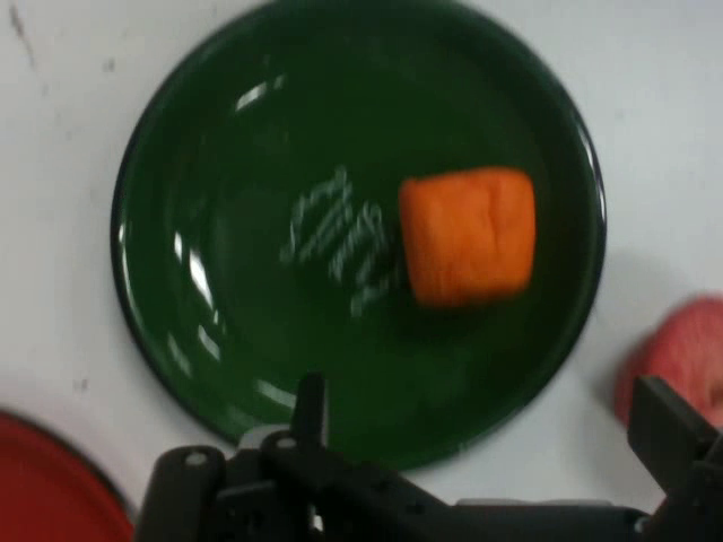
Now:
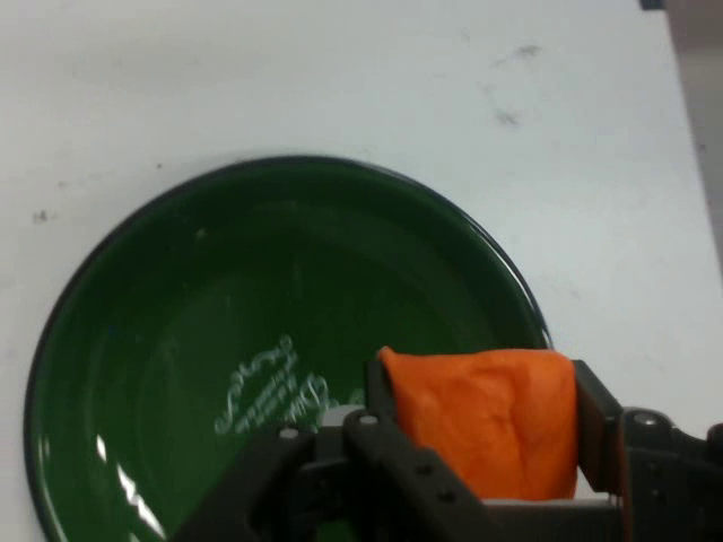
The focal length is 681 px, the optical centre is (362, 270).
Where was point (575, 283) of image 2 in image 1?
[626, 110]
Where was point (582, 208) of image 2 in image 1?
[634, 35]
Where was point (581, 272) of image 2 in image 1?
[632, 99]
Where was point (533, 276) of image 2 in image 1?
[584, 104]
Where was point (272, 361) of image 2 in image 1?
[329, 194]
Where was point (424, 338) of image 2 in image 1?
[474, 166]
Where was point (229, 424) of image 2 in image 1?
[293, 252]
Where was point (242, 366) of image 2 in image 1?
[302, 198]
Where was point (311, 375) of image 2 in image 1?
[366, 204]
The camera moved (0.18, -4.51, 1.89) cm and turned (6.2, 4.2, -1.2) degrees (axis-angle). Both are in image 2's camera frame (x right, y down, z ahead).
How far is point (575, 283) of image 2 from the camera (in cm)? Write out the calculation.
Match in image 1: (626, 110)
Lens distortion: small
With the camera's turn undone = (626, 110) rotated by (-6.2, -4.2, 1.2) degrees = (568, 194)
Shift in y = 194 - 283 = -89 px
Pixels from centre = 194 - 270 = -76 px
Depth = (focal length * move down - pixels from centre * move ahead) / shift = (681 * (-4.51) - (-76) * 1.89) / (-89) = (-3071.31 - (-143.64)) / (-89) = -2927.67 / (-89) = 32.9 cm
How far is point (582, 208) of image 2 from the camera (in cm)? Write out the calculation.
Match in image 1: (634, 35)
Lens distortion: small
With the camera's turn undone = (634, 35) rotated by (-6.2, -4.2, 1.2) degrees = (574, 125)
Shift in y = 125 - 208 = -83 px
Pixels from centre = 125 - 270 = -145 px
Depth = (focal length * move down - pixels from centre * move ahead) / shift = (681 * (-4.51) - (-145) * 1.89) / (-83) = (-3071.31 - (-274.05)) / (-83) = -2797.26 / (-83) = 33.7 cm
